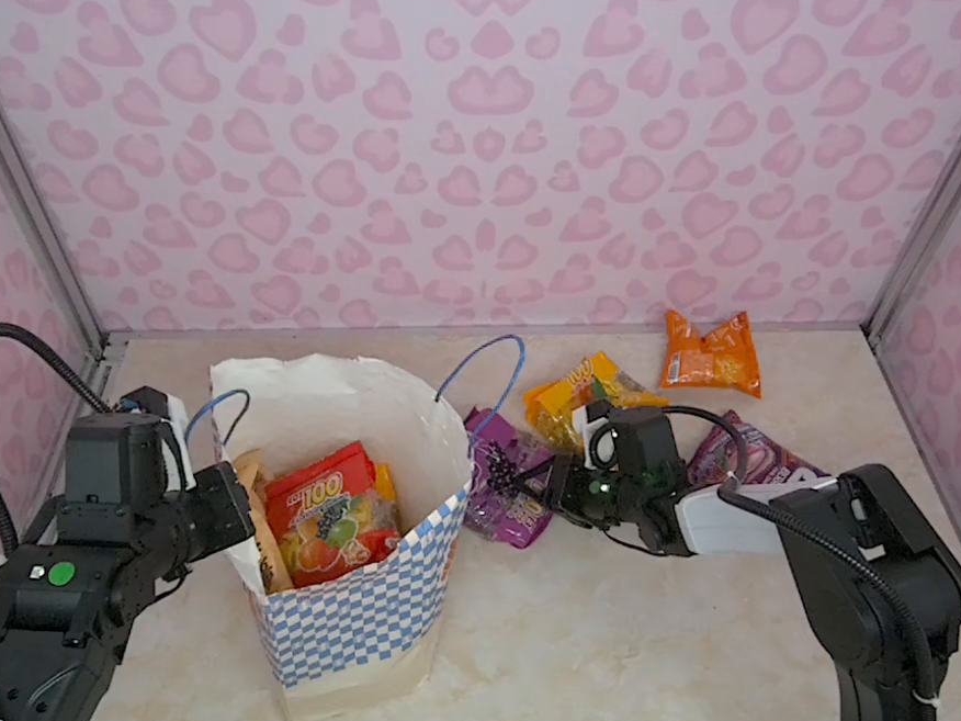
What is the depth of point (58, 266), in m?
1.124
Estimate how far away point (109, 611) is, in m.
0.497
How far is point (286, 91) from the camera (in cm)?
97.8
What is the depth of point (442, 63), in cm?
95.1
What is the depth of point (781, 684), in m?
0.888
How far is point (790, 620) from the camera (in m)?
0.939
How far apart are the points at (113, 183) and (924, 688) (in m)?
1.023
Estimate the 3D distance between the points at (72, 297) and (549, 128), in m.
0.703
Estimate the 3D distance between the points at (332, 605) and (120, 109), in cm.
65.6
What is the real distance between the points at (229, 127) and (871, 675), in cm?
88.5
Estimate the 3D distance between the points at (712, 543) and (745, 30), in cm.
59.0
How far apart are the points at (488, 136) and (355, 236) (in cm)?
23.4
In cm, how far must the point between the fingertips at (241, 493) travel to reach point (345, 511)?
12.9
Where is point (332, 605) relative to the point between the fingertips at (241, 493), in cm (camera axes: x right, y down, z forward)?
9.0, 9.4, -4.0
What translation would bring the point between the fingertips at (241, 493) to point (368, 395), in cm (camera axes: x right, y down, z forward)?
10.7, -9.2, 11.5
